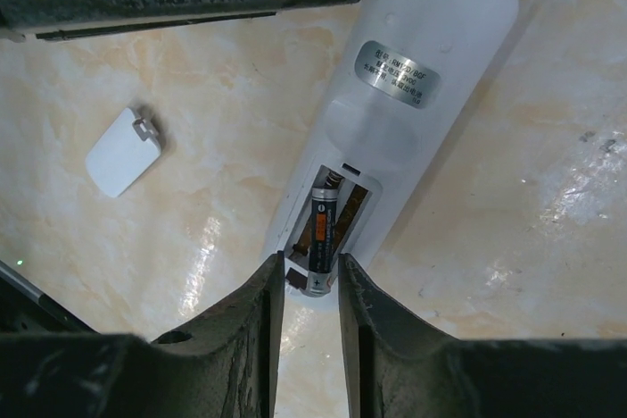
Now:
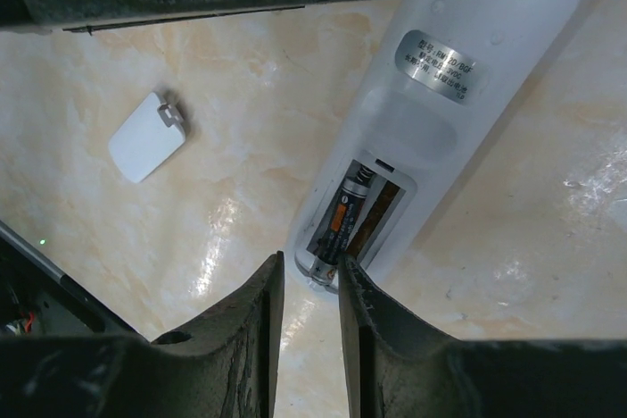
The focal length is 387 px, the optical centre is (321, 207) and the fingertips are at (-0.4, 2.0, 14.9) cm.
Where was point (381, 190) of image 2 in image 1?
[350, 193]
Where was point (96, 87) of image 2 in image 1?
[71, 104]
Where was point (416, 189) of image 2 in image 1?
[381, 191]
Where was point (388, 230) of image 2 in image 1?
[357, 232]
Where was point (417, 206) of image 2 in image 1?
[385, 208]
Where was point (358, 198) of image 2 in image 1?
[329, 202]
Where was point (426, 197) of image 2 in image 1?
[393, 199]
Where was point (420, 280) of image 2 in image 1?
[393, 279]
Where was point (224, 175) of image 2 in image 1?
[200, 186]
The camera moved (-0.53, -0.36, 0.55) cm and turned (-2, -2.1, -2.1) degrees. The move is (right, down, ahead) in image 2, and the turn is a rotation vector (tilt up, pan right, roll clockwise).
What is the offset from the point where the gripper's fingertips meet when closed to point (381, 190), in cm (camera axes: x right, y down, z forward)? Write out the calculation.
In image 1: (350, 193)
Lens distortion: small
Corrected for the turn = (350, 193) rotated by (2, 2.1, 2.1) degrees = (365, 181)
Parallax in x = 365 − 381 = -16 px
Pixels from centre = 365 − 321 = 44 px
Depth = (focal length × move right − pixels from centre × move ahead) / parallax = (387 × (-0.53) − 44 × 0.55) / (-16) = (-205.11 − 24.2) / (-16) = -229.31 / (-16) = 14.3 cm
Right of the camera = (x − centre x) × depth / focal length = (381 − 321) × 14.3 / 387 = 2.2 cm
Down from the camera = (y − centre y) × depth / focal length = (190 − 207) × 14.3 / 387 = -0.6 cm
From the fingertips = (right, down, depth) − fingertips = (2.2, -0.6, 14.3) − (-0.4, 2.0, 14.9) = (2.6, -2.6, -0.6) cm
Between the fingers? no
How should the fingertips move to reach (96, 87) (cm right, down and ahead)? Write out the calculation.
In image 1: (71, 104)
Lens distortion: small
Corrected for the turn = (71, 104) rotated by (2, 2.1, 2.1) degrees = (92, 83)
Parallax in x = 92 − 96 = -4 px, too small to triangulate
Depth ≈ 20.0 cm
Right of the camera ≈ -11.8 cm
Down from the camera ≈ -6.3 cm
From the fingertips = (right, down, depth) − fingertips = (-11.8, -6.3, 20.0) − (-0.4, 2.0, 14.9) = (-11.4, -8.3, 5.1) cm
Between the fingers? no
